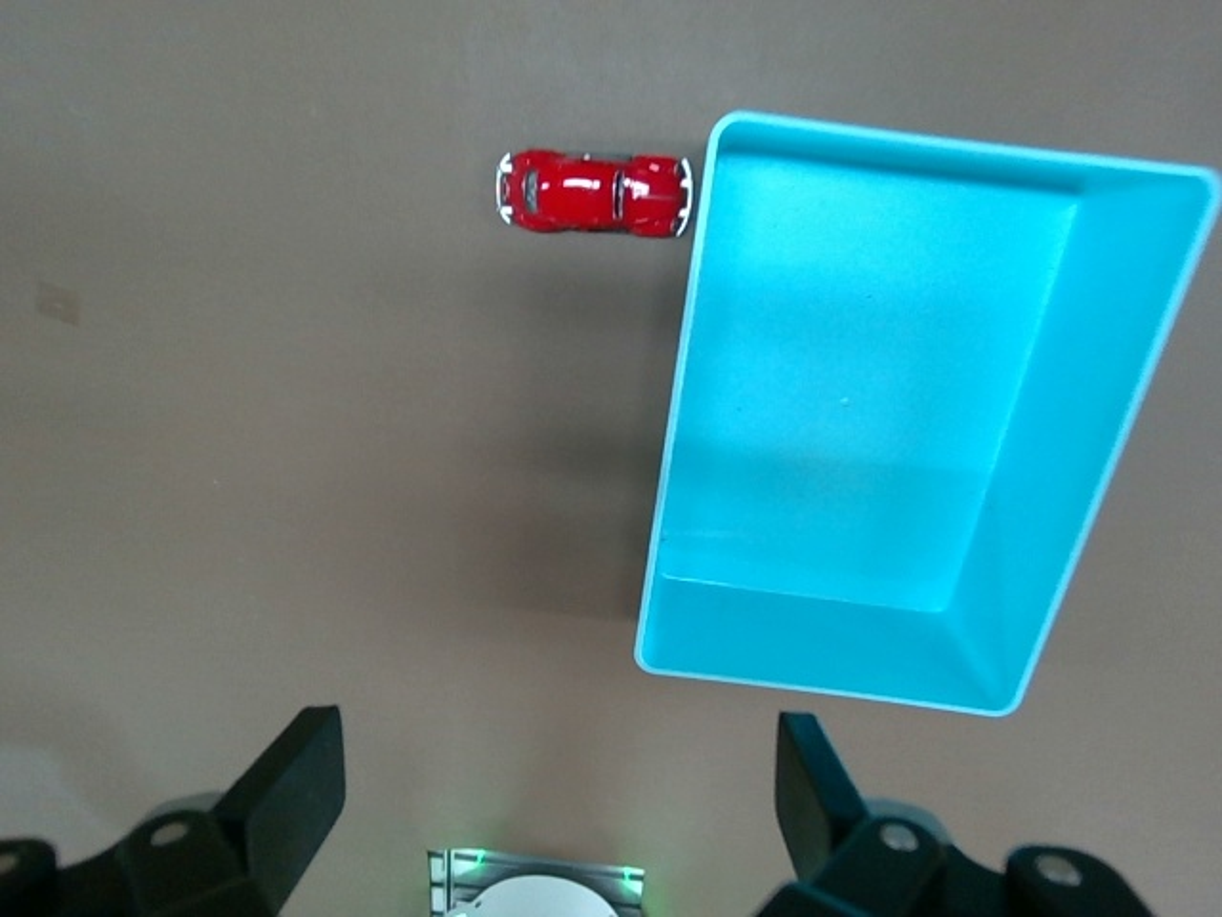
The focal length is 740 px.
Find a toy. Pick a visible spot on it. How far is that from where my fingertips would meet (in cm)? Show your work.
Where the fingertips would meet: at (567, 730), depth ~ 16.4 cm
Toy: at (594, 191), depth ~ 41.9 cm
Ahead = object depth - fingertip depth = 41.9 - 16.4 = 25.5 cm
Right of the fingertips ~ -0.1 cm
Down from the fingertips ~ -21.3 cm
Total distance = sqrt(ahead**2 + right**2 + down**2) = sqrt(25.5**2 + (-0.1)**2 + (-21.3)**2) = 33.2 cm
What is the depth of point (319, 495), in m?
0.540
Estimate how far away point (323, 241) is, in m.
0.472
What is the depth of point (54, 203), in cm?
47.2
